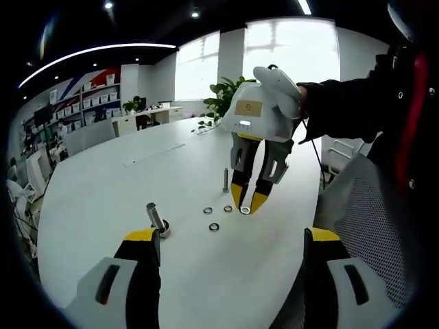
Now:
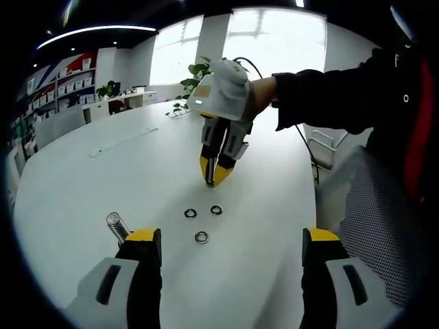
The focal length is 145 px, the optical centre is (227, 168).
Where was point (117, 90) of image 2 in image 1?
[143, 105]
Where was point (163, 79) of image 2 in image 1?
[188, 95]
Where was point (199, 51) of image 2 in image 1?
[220, 67]
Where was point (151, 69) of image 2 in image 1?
[175, 85]
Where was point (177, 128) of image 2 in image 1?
[202, 145]
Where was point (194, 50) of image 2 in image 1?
[215, 66]
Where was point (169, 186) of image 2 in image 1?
[194, 191]
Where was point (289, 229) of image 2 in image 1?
[288, 228]
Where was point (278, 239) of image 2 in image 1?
[276, 234]
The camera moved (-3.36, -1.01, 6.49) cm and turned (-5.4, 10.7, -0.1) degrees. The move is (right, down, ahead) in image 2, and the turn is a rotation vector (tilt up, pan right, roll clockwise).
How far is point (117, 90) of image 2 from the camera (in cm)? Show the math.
Same point in image 1: (143, 105)
Lens distortion: too large to triangulate
Estimated depth ≈ 248.6 cm
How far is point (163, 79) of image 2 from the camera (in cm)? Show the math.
Same point in image 1: (188, 95)
Lens distortion: too large to triangulate
Estimated depth ≈ 306.3 cm
